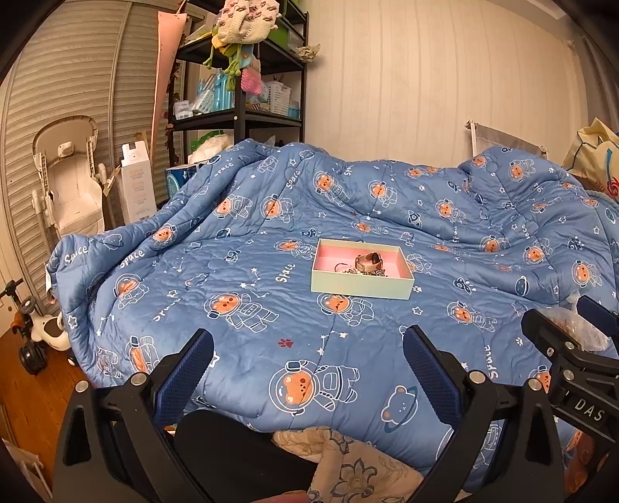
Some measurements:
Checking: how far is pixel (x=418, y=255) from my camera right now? 22.6 inches
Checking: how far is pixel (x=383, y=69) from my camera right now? 45.0 inches
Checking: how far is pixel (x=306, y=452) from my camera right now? 8.3 inches
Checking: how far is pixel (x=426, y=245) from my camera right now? 25.1 inches
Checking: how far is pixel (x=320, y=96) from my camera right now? 54.6 inches
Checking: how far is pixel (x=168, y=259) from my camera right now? 20.5 inches
